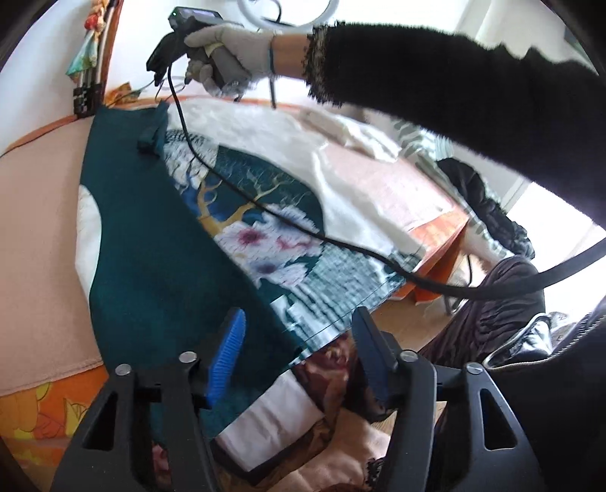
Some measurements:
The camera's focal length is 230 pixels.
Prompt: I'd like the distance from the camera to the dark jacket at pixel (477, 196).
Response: 60.8 cm

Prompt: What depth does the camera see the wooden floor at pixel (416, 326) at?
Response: 65.4 cm

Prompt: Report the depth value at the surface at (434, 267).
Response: 64.1 cm

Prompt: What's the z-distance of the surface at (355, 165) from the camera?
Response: 40.0 cm

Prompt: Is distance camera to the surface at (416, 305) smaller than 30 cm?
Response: no

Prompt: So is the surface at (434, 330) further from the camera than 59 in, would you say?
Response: no

